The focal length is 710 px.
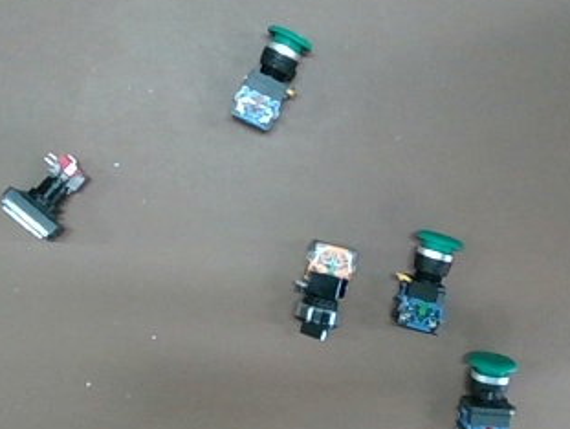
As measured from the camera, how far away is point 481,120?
590mm

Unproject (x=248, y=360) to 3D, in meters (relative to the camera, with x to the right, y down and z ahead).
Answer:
(-0.031, 0.121, 0.588)

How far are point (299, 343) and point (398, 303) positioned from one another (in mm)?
87

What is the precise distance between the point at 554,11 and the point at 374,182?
0.201 metres

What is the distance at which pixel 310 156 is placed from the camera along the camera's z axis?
0.582m

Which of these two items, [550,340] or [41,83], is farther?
[550,340]

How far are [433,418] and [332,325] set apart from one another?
0.123 metres

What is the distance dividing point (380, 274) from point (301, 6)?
22.7 cm

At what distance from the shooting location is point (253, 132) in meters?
0.578

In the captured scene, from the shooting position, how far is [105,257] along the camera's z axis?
0.575 m

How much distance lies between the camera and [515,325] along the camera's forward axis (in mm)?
601

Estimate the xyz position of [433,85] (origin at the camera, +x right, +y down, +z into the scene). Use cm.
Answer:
(12.0, -10.5, 58.6)

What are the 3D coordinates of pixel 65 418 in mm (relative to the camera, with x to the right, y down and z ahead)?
(-184, 171, 581)

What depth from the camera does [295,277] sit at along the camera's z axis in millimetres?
587

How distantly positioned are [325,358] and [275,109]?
0.209m

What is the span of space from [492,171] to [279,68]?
19.4cm

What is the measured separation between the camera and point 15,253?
57.0 centimetres

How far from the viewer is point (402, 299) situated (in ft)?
1.881

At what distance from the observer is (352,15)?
1.899 feet
